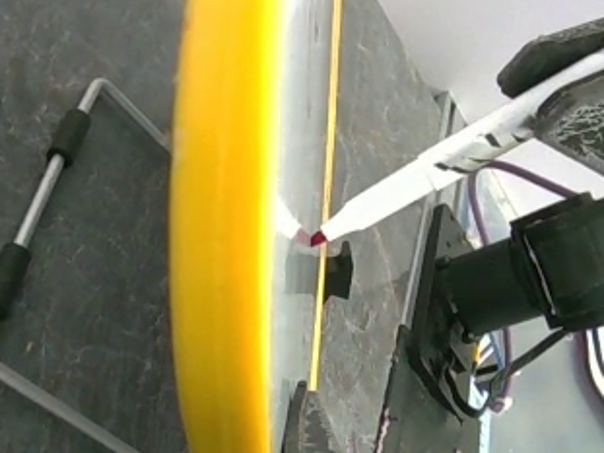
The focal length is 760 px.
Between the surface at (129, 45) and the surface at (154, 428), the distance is 7.3 in.
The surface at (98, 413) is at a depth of 10.5 in.
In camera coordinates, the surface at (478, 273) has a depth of 21.8 in.
